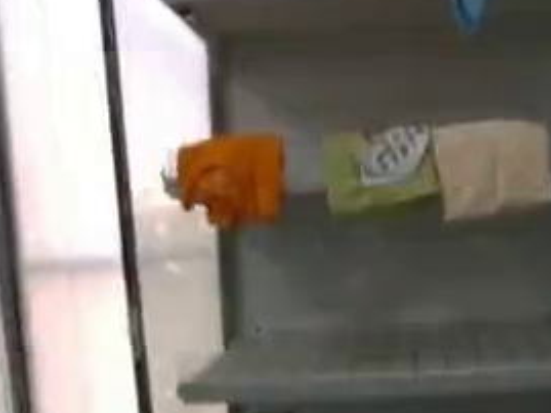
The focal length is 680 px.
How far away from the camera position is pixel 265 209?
1.173 metres

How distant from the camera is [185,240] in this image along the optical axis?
1.638 meters

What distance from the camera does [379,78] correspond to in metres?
1.542

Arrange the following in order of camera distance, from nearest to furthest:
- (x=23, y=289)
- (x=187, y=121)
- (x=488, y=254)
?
(x=488, y=254)
(x=187, y=121)
(x=23, y=289)

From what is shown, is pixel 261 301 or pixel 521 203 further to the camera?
pixel 261 301

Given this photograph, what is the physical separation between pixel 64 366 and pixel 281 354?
0.859 m

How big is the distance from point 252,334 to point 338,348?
0.283 metres

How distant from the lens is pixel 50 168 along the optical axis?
197.6 centimetres

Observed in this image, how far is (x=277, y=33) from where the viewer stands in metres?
1.505

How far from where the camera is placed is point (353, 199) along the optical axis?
114.2cm

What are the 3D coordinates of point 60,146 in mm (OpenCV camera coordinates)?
(-553, -153, 1967)

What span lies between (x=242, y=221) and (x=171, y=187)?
15.6 cm

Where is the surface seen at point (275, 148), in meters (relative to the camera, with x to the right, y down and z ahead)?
(0.005, -0.098, 1.206)

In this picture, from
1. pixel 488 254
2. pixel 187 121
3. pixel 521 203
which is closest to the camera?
pixel 521 203

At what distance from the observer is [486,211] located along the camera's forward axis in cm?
109.8

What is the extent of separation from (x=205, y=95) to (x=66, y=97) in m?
0.395

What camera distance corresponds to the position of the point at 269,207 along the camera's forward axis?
117.3cm

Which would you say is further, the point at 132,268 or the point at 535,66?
the point at 535,66

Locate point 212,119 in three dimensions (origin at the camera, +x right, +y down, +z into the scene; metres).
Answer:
(-0.135, -0.194, 1.633)

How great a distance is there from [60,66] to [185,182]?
0.895 m

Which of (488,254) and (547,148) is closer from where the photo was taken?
(547,148)

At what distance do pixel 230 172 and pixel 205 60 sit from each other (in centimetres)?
51.6

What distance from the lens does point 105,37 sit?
1.140 m
